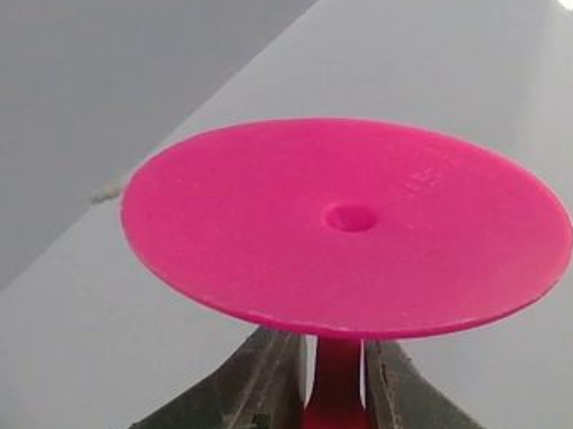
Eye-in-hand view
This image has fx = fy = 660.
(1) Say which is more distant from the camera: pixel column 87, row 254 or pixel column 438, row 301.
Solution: pixel column 87, row 254
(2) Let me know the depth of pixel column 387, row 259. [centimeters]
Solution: 9.4
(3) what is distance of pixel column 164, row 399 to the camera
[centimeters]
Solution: 82.7
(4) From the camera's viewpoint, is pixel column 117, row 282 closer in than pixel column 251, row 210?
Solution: no
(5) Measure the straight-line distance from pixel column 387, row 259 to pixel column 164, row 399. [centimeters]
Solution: 78.4
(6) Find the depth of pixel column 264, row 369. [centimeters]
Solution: 10.8
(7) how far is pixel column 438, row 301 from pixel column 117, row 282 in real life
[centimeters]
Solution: 83.5
